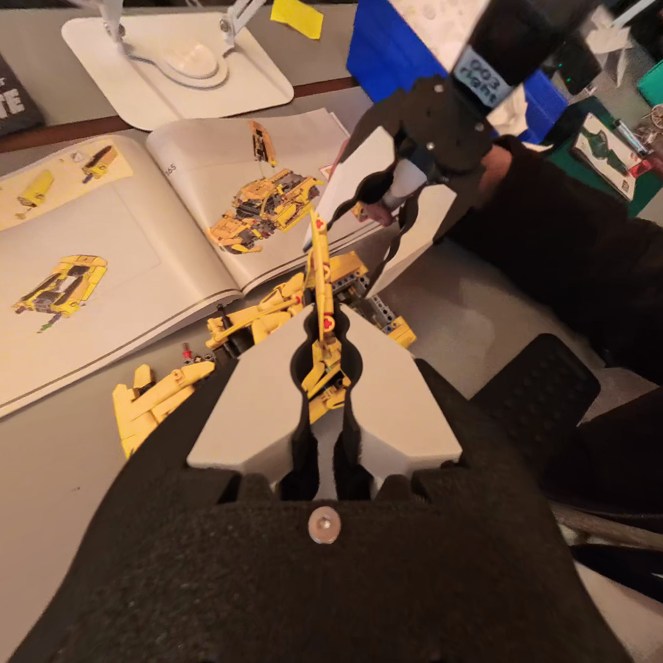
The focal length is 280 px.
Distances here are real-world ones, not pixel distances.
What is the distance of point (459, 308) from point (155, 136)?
1.303 ft

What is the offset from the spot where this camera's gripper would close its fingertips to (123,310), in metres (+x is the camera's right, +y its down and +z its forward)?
(-0.178, -0.003, 0.085)

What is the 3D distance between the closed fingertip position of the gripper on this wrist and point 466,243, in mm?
321

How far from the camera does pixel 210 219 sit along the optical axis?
281mm

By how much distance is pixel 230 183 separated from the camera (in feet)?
0.994

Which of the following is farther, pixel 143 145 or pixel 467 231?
pixel 467 231

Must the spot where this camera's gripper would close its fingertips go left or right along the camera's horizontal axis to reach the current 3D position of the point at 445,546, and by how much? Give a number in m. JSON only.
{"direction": "right", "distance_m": 0.019}

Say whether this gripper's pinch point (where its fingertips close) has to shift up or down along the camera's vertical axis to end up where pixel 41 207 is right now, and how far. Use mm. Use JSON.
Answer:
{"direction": "up", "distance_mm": 94}

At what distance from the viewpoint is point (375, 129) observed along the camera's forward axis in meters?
0.199

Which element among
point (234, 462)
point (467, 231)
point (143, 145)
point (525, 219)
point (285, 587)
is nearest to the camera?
point (285, 587)

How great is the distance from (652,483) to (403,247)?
0.303m

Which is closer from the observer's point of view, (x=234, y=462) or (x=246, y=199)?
(x=234, y=462)

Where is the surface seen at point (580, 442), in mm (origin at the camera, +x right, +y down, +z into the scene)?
(285, 127, 318)

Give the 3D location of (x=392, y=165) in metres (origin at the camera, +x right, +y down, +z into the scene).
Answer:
(0.044, -0.120, 0.201)

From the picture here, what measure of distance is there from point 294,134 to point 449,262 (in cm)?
27.0

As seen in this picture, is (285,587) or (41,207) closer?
(285,587)

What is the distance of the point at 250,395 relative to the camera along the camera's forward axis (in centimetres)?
8.1

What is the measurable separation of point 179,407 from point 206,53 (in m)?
0.476

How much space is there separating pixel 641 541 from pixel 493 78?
37.3 cm

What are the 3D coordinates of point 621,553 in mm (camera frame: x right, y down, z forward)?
(249, 190, 239)

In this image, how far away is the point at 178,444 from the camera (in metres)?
0.067

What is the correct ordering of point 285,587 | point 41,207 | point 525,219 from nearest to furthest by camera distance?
point 285,587, point 41,207, point 525,219

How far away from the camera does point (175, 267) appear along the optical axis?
25.0cm

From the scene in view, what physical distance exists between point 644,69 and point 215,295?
63.04 inches

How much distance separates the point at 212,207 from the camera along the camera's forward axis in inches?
11.25

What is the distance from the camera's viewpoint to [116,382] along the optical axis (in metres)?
0.231

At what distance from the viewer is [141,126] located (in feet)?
0.995
